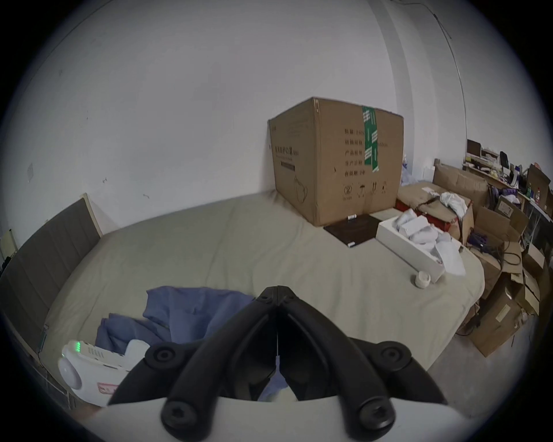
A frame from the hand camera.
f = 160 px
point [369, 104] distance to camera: 106.1 centimetres
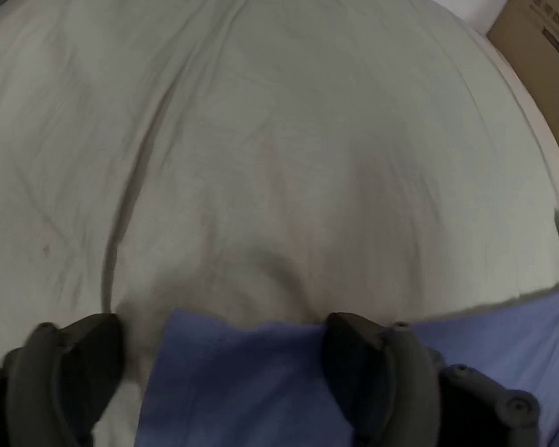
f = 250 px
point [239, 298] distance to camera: 9.6 centimetres
